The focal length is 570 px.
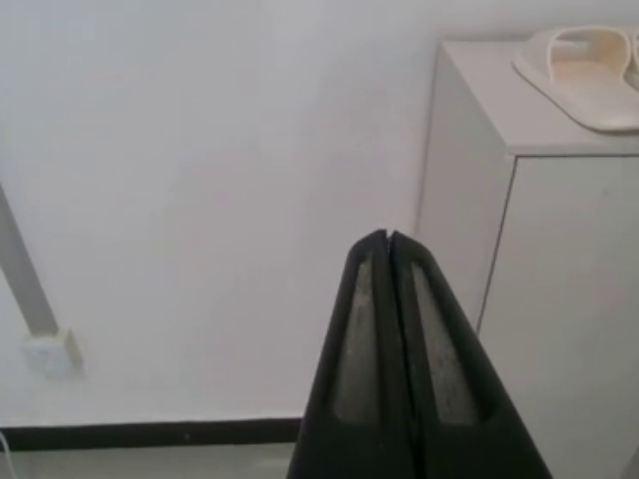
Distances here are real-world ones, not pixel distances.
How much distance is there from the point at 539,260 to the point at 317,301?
37.0cm

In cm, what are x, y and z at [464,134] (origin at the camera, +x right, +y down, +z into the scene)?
(12.1, -8.7, 46.9)

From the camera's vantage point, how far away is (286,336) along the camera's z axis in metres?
0.775

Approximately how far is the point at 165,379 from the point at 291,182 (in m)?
0.364

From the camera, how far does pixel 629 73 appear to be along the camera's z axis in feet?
1.427

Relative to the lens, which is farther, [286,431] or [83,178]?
[286,431]

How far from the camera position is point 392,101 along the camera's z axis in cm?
60.6

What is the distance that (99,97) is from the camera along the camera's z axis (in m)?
0.586

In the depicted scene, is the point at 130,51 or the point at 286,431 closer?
the point at 130,51

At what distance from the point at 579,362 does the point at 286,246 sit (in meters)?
0.357

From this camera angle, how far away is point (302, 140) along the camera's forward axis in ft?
2.047

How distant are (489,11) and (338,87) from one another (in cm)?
16.8

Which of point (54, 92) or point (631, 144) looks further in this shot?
point (54, 92)

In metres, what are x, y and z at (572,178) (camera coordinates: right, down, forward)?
(0.174, -0.041, 0.382)

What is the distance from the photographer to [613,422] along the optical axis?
0.569 meters

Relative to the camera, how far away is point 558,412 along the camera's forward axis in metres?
0.548

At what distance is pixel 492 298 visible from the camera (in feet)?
1.440

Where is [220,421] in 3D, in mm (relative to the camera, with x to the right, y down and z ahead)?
(-153, 281, 853)

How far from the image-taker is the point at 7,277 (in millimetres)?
674

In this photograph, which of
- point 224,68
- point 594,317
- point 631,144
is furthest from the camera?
point 224,68

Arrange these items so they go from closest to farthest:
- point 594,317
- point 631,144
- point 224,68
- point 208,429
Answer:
1. point 631,144
2. point 594,317
3. point 224,68
4. point 208,429

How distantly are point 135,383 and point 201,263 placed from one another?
238 millimetres

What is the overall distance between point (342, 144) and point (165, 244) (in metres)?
0.244
